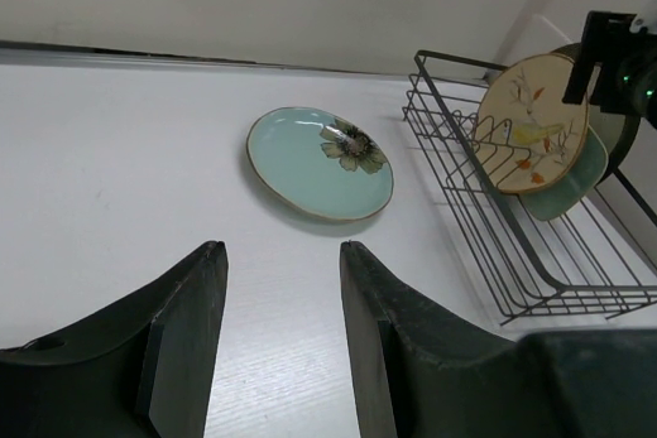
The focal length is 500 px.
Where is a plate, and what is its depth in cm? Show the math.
Pixel: (324, 165)
Opposite edges: (250, 129), (389, 198)
Size in pixels = sqrt((389 - 250)^2 + (198 - 129)^2) = 155 px
True size: about 19.9 cm
Distance = focal length * true size / size in pixels = 500 * 19.9 / 155 = 64.2 cm
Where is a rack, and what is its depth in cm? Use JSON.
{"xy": [570, 264], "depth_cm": 68.7}
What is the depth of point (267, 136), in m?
0.648
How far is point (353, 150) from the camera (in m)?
0.683
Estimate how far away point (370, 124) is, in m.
0.756
